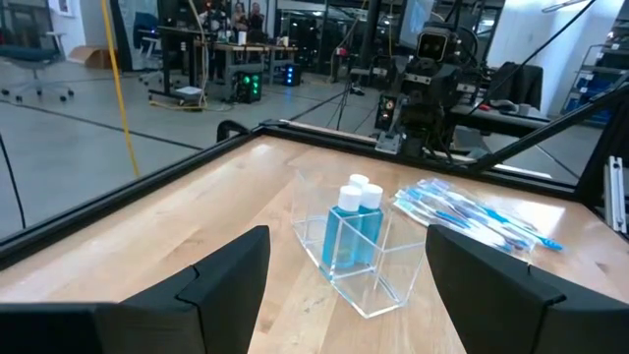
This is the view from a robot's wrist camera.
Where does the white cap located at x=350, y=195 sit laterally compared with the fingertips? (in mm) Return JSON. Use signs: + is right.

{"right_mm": 23}

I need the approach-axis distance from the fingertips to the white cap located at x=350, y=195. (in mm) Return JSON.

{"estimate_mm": 204}

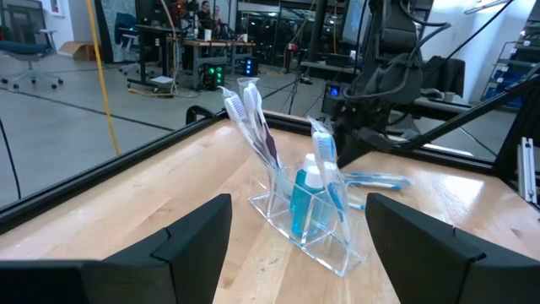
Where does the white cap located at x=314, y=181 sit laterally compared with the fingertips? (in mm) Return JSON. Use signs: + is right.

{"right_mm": 41}

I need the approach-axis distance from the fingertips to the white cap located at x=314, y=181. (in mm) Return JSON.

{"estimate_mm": 211}

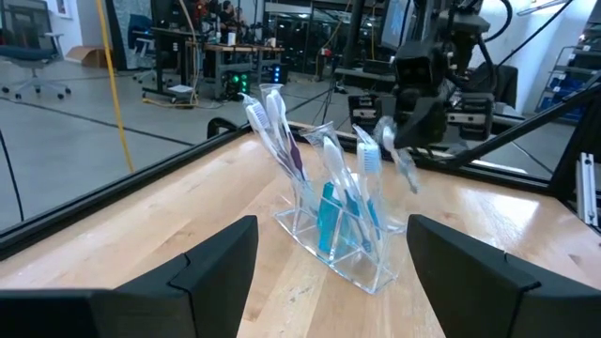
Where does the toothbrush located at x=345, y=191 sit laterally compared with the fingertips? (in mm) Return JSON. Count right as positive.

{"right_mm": 35}

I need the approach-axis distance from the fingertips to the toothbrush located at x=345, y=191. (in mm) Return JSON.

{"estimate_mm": 212}

